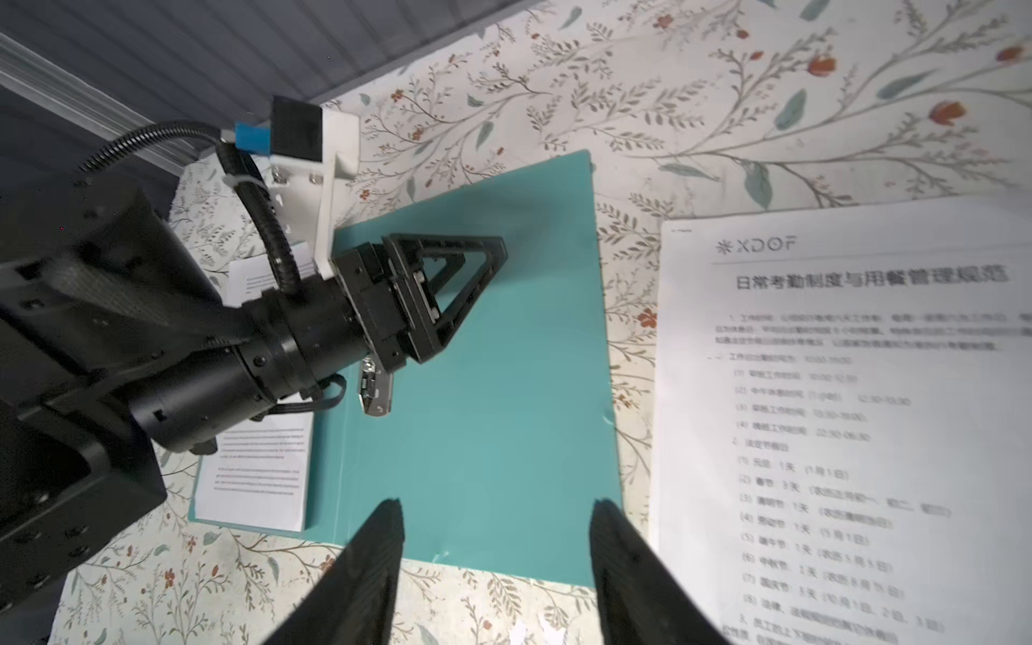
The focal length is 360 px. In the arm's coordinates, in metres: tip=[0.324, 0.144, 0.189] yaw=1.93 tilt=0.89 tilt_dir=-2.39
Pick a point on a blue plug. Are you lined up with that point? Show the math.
Blue plug: at (254, 137)
Going straight down, the gripper lands at: (603, 475)
Gap right in the image ≈ -0.136 m
Gap up in the image ≈ 0.164 m
Image right, in the arm's axes = (cos(yaw), sin(yaw)) = (cos(1.93), sin(1.93)) = (-0.352, 0.936)
Image up, in the arm's axes = (-sin(yaw), cos(yaw)) = (-0.936, -0.352)
Move = gap right × image right + gap up × image up = -0.136 × (-0.352, 0.936) + 0.164 × (-0.936, -0.352) = (-0.106, -0.185) m
Goal = tip + move = (0.324, 0.144) + (-0.106, -0.185) = (0.218, -0.041) m
Length of the move = √((-0.106)² + (-0.185)²) = 0.213 m
Lined up (within 0.02 m)? 0.213 ≥ 0.02, so no
